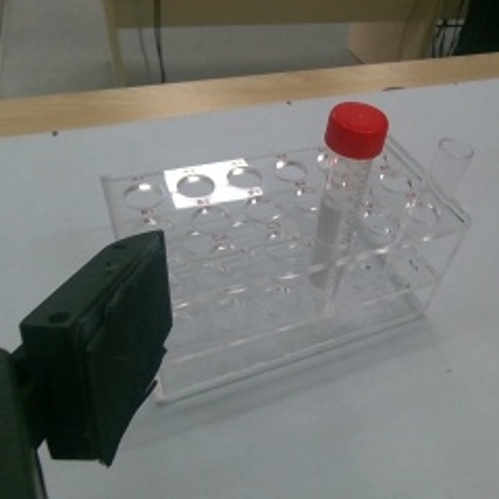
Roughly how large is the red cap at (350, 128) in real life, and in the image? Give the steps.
Actual size ≈ 1.9 cm
Edges: (329, 124), (384, 136)
Size in the image = √((384 − 329)² + (136 − 124)²) = 56 px
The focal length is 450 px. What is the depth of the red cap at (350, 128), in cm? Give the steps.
Distance = focal length × actual size ÷ size in the image = 450 × 1.9 ÷ 56 = 15.3 cm
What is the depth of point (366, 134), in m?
0.151
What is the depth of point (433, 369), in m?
0.236
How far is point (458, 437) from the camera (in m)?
0.211
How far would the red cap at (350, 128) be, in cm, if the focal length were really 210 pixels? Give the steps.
Distance = focal length × actual size ÷ size in the image = 210 × 1.9 ÷ 56 = 7.1 cm
